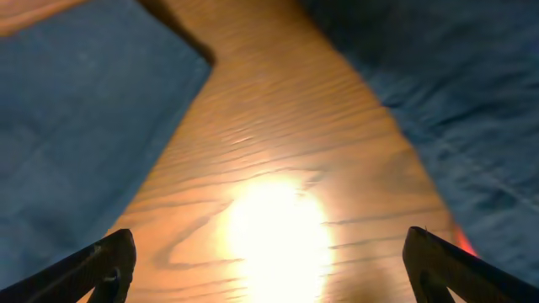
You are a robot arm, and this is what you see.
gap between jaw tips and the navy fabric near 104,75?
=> 228mm.
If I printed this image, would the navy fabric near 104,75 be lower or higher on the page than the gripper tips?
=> Higher.
